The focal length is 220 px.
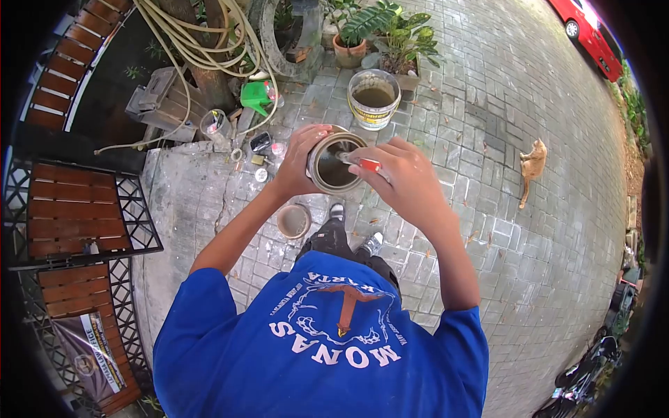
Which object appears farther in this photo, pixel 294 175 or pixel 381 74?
pixel 381 74

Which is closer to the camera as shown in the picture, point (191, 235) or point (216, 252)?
point (216, 252)

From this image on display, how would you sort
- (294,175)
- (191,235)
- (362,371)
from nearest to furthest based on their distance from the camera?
(362,371), (294,175), (191,235)

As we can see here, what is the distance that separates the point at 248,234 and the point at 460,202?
152.1cm

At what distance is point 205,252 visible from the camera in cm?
34.9

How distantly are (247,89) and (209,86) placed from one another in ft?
1.074

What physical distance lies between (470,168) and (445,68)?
0.937 metres

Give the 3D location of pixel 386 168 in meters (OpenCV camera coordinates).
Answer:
(0.061, -0.044, 0.229)

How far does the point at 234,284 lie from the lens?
1.687 meters

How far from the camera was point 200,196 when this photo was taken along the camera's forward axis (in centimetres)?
171.7

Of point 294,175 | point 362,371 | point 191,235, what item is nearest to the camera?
point 362,371

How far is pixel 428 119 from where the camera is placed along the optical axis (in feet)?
4.746

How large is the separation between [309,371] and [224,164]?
1.884 meters

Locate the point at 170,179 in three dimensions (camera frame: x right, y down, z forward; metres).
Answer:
(-1.685, -0.300, 1.760)

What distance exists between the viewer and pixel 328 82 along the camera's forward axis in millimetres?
1608

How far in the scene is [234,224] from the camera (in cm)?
36.9

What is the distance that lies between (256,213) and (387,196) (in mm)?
243

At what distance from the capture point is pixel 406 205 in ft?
0.775

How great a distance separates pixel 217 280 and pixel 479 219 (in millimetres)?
1730

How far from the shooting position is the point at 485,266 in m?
1.386

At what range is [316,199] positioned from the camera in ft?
5.159

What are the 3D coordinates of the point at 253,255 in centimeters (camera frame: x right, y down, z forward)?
(-64.7, 39.2, 166.3)
